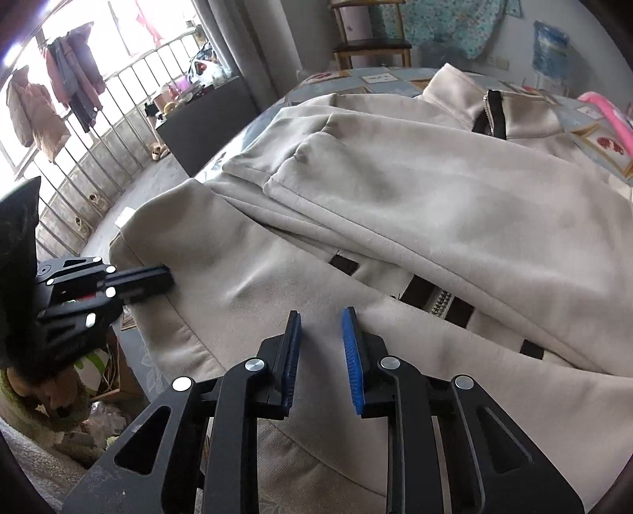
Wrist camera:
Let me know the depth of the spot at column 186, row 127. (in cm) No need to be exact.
109 centimetres
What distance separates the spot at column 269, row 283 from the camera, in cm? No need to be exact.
14 centimetres
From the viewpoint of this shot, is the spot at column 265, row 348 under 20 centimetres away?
Yes
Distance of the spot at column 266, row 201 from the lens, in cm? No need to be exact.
19 centimetres
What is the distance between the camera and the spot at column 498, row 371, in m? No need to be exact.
0.09 metres
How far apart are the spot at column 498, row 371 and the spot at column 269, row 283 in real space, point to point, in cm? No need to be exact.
14 centimetres
